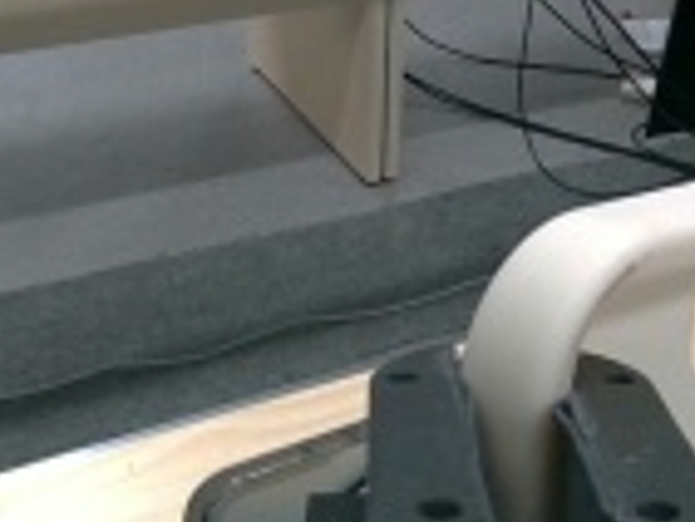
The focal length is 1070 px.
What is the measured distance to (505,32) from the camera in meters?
2.427

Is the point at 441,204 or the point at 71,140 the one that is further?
the point at 71,140

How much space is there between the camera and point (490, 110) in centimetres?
215.0

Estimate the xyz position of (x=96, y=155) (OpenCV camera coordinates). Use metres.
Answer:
(-0.451, -0.187, 1.993)

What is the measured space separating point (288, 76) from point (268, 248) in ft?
1.653

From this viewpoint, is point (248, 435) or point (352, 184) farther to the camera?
point (352, 184)

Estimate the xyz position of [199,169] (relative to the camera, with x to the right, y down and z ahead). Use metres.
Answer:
(-0.259, -0.158, 1.947)

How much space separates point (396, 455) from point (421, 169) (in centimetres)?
187.3

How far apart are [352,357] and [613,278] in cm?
140.4

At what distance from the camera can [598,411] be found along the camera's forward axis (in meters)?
0.095

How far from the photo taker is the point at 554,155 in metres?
1.994

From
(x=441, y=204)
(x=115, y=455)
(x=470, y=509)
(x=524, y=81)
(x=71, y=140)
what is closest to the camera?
(x=470, y=509)

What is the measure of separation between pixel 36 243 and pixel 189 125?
457 mm

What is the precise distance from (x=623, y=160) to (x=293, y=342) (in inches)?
30.92

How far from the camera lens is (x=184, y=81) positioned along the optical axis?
225.5 cm

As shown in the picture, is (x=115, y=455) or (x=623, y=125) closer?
(x=115, y=455)

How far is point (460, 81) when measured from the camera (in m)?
2.251

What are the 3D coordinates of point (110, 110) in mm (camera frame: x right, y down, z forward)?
(-454, -286, 2143)

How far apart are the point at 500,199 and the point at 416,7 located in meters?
0.727

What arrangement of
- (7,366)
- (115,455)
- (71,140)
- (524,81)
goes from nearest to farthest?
(115,455) < (7,366) < (71,140) < (524,81)

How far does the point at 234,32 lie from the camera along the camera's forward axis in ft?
7.997

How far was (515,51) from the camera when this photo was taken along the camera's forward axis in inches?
92.81

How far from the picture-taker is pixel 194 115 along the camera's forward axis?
2117 millimetres
